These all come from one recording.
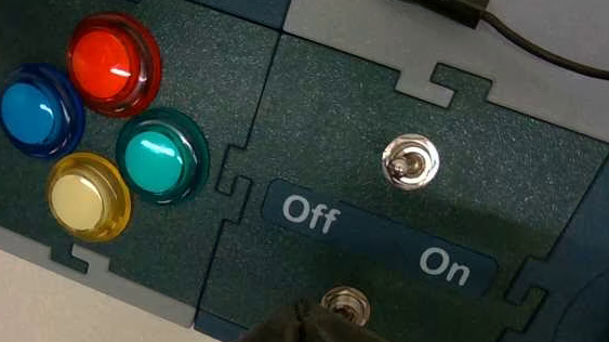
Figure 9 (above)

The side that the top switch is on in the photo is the right.
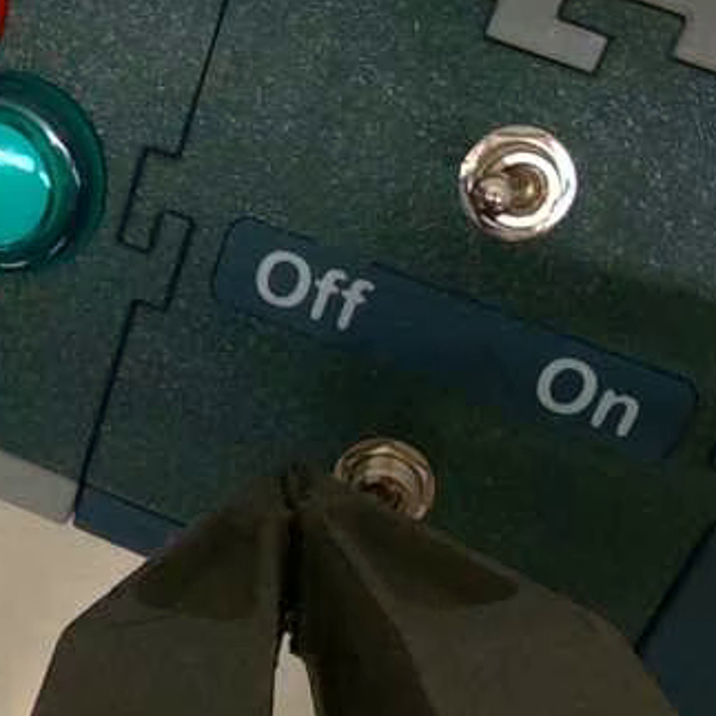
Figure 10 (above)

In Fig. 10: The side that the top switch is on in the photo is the right.
